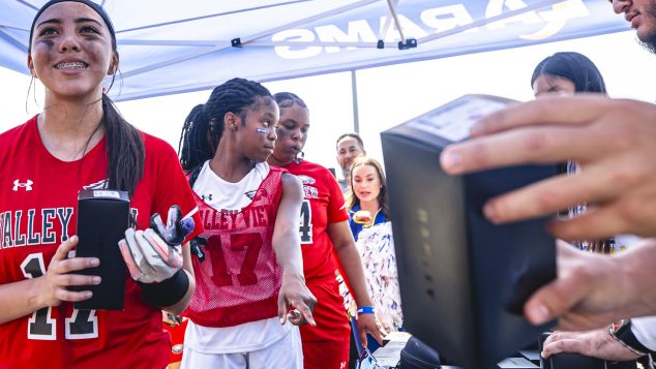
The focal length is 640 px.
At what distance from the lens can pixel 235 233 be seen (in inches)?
95.7

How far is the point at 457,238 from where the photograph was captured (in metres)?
0.49

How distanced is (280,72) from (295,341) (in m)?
2.77

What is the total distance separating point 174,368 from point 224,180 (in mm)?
2080

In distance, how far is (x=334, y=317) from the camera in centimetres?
288

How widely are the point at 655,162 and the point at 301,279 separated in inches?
70.9

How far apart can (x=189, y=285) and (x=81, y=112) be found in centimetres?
51

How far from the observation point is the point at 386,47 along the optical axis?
15.2ft

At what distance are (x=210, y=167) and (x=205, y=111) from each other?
29 centimetres

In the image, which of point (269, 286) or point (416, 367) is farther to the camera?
point (269, 286)

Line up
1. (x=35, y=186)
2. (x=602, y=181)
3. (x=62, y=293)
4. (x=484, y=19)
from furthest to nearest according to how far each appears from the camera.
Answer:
1. (x=484, y=19)
2. (x=35, y=186)
3. (x=62, y=293)
4. (x=602, y=181)

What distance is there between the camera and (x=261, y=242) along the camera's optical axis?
2.45m

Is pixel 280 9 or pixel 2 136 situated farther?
pixel 280 9

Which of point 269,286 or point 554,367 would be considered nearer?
point 554,367

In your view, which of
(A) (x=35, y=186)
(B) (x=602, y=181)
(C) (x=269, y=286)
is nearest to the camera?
(B) (x=602, y=181)

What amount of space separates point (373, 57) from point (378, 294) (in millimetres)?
1913

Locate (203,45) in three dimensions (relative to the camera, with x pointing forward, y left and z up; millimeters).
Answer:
(4733, 943, 1049)

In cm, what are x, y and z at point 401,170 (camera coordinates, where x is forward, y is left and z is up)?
(52, -6, 1)

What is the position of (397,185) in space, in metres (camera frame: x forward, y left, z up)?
(0.53, -0.05, 0.00)

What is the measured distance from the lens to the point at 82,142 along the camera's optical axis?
148cm

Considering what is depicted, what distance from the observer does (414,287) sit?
555 mm

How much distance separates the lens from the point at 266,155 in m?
2.58

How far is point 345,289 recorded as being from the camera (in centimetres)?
413
